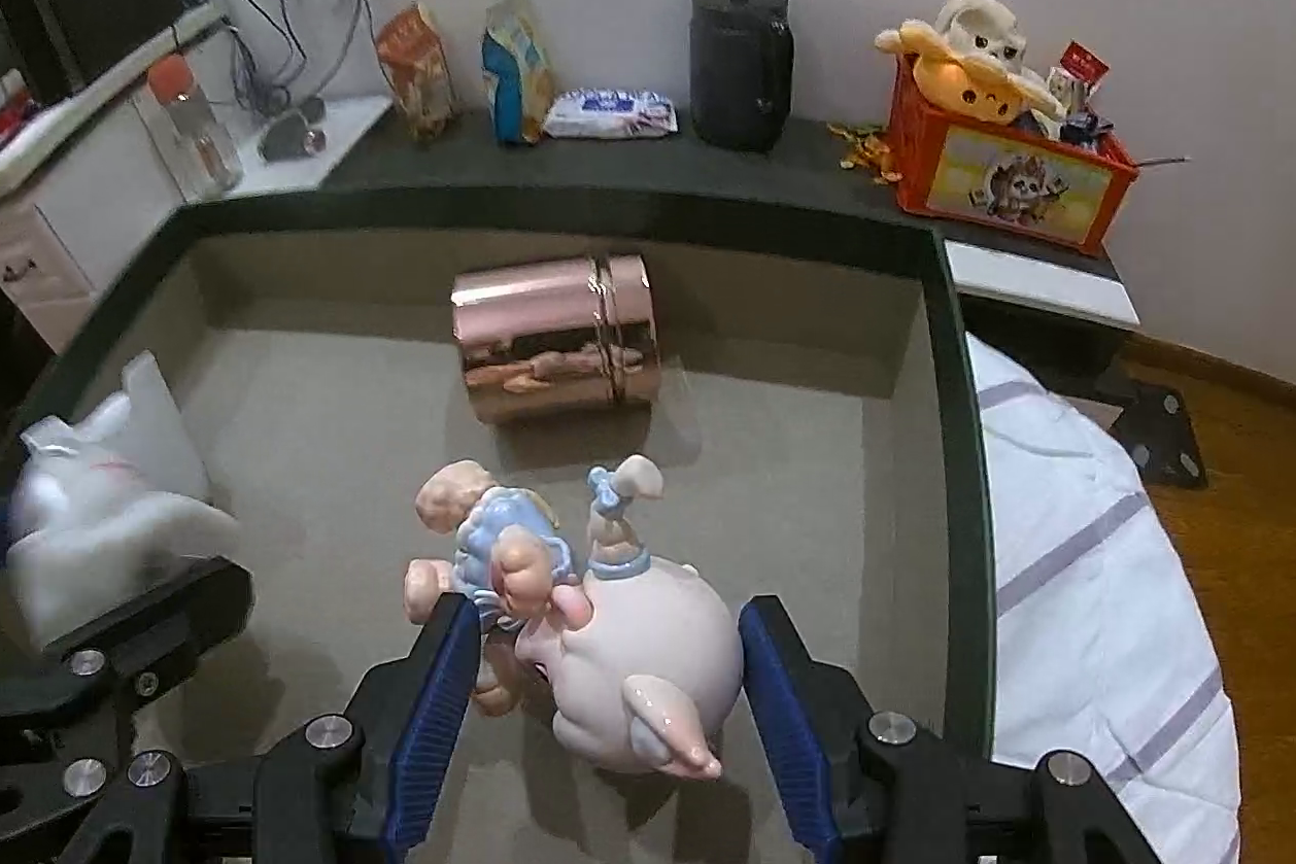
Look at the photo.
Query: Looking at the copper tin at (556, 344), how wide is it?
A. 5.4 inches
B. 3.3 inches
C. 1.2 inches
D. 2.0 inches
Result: D
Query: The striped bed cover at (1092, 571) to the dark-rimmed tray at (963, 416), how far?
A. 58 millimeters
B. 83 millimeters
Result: B
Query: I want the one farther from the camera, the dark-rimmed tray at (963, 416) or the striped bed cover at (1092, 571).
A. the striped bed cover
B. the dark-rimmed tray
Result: A
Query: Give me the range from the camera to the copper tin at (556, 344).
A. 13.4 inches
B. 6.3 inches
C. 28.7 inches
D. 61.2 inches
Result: B
